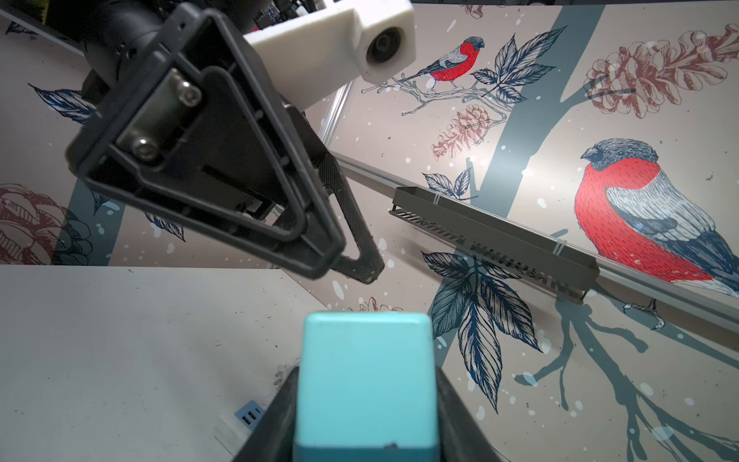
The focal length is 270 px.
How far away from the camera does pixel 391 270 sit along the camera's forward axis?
2.570ft

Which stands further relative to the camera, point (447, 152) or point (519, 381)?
point (447, 152)

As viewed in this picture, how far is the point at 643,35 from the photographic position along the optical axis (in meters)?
0.566

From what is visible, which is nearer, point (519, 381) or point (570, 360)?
point (570, 360)

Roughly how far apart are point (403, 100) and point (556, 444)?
0.880 metres

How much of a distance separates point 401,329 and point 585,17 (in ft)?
2.922

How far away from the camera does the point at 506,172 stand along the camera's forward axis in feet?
2.185

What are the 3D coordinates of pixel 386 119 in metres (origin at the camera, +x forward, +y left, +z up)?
(0.850, -0.055, 0.335)

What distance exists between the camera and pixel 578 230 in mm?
578

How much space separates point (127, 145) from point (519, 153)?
29.26 inches

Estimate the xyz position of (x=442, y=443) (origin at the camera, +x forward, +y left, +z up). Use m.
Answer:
(0.075, -0.020, -0.056)

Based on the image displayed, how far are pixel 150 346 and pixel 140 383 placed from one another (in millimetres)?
70

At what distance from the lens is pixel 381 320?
8.1 centimetres

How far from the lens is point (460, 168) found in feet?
2.368

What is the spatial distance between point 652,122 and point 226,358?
92.2 centimetres

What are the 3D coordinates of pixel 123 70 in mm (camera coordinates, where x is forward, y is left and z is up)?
(133, 125, 77)

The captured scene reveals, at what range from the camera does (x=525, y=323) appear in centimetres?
60.6

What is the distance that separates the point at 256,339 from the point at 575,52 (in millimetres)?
936

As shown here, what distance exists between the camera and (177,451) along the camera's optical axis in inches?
12.03

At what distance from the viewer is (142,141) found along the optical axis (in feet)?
0.273

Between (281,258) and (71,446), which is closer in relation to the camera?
(281,258)

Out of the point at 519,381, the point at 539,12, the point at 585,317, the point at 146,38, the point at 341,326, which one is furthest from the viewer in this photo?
the point at 539,12

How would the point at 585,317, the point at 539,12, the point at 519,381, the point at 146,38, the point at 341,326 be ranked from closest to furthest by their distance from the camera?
the point at 341,326 < the point at 146,38 < the point at 585,317 < the point at 519,381 < the point at 539,12
